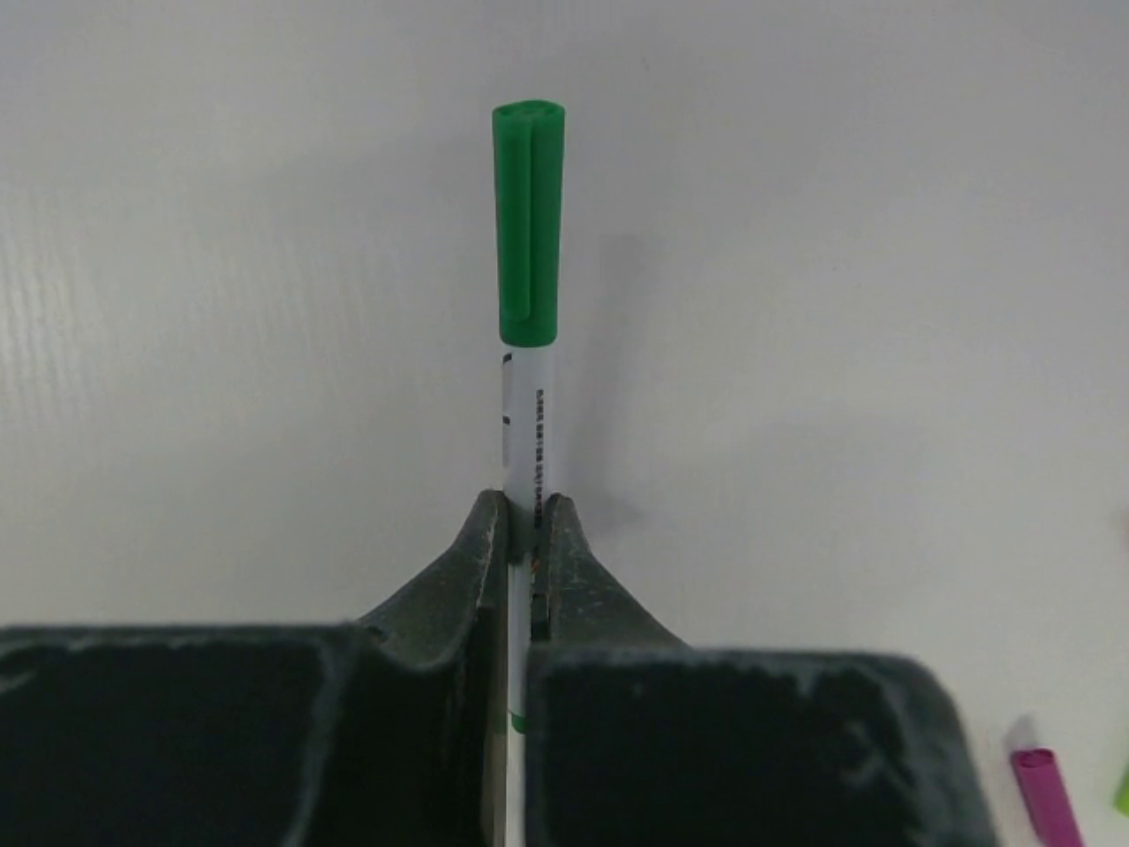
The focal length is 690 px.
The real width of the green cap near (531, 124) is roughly 0.4 in.
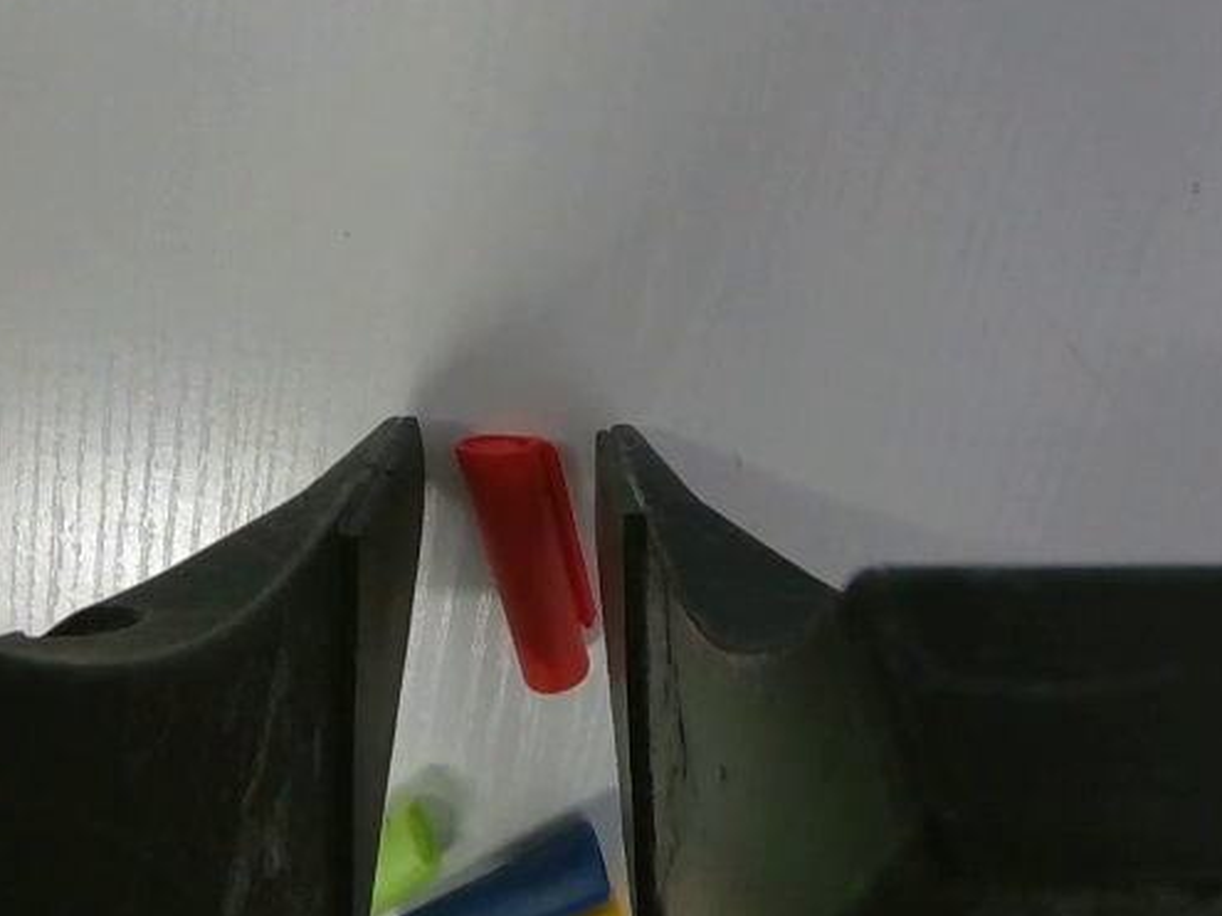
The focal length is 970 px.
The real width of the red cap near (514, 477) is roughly 0.6 in.
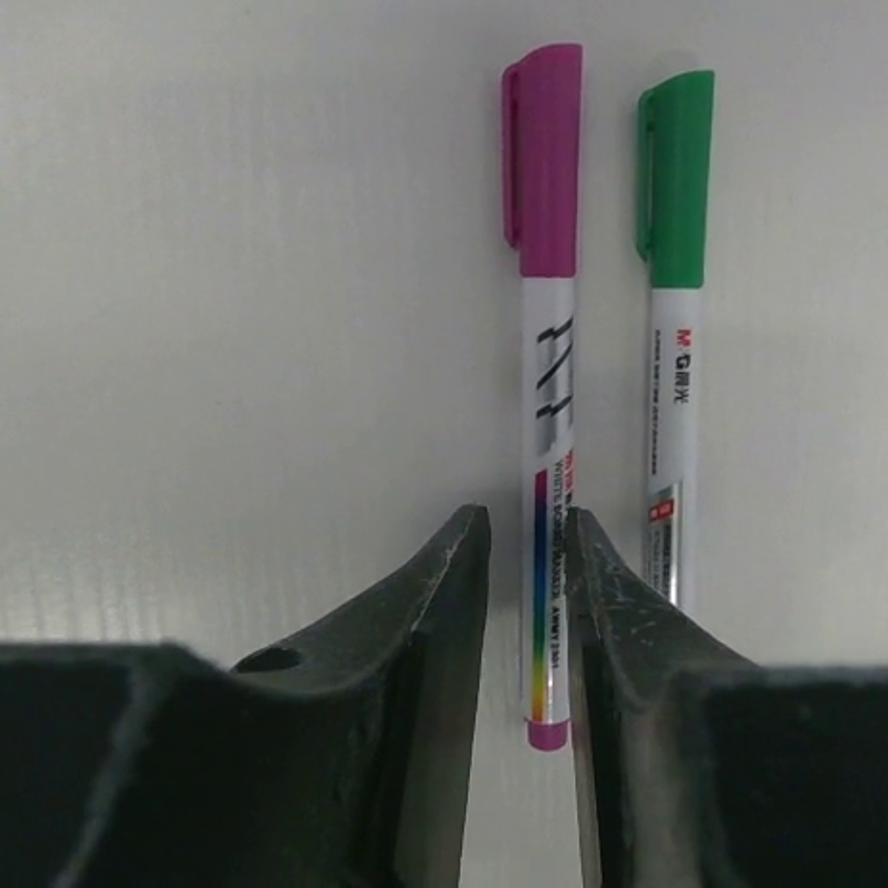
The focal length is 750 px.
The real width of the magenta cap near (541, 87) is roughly 0.5 in.
